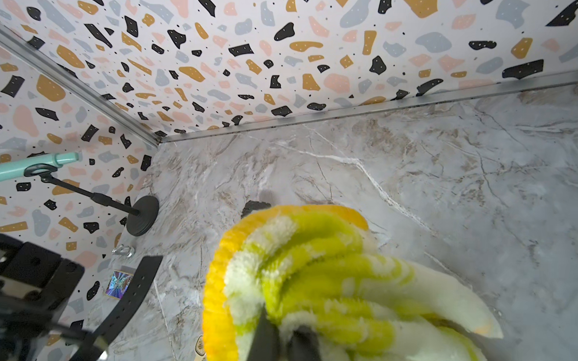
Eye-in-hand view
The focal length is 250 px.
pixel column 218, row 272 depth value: 94 millimeters
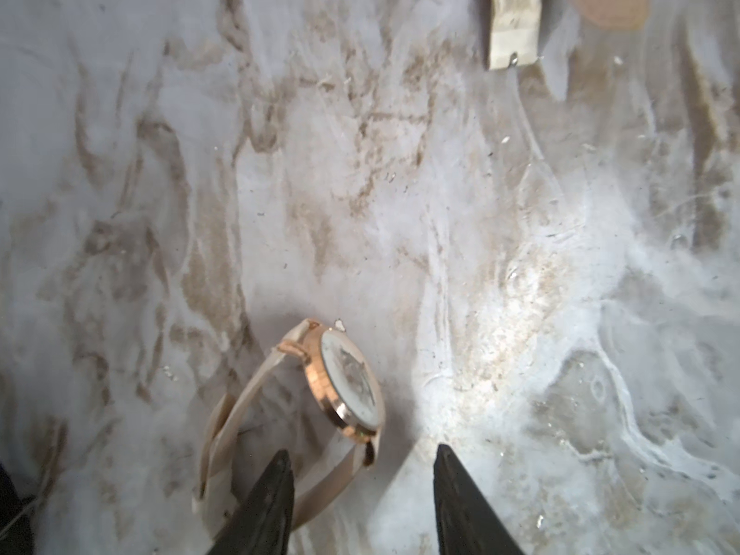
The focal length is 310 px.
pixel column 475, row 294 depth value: 104 millimeters
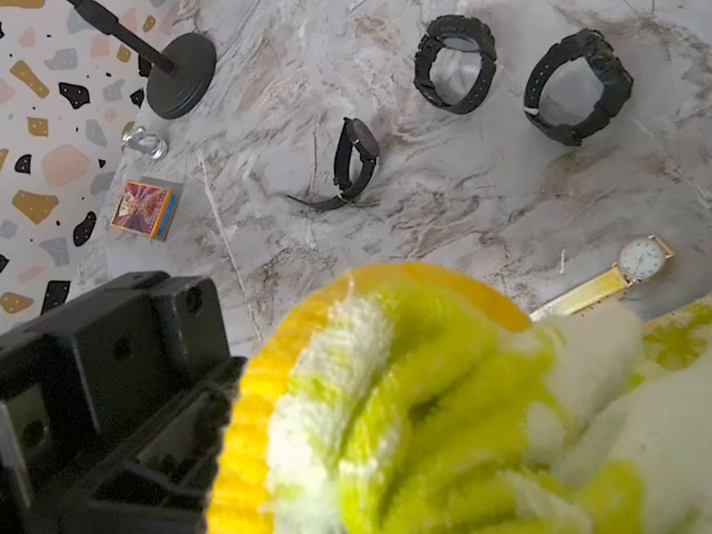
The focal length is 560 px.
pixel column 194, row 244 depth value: 652 millimeters
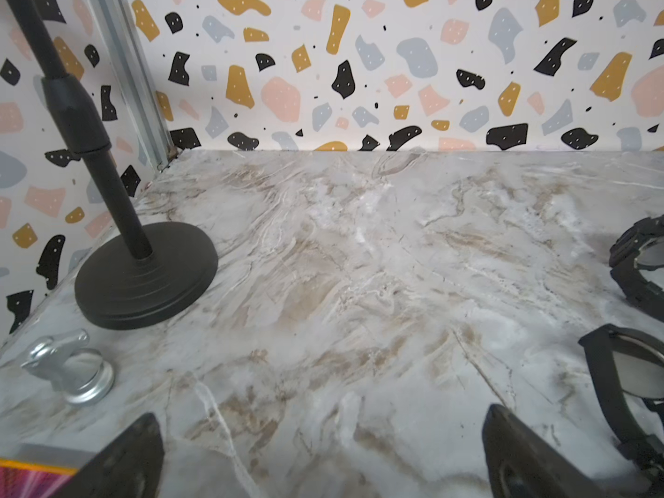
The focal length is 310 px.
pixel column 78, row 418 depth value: 185 millimeters
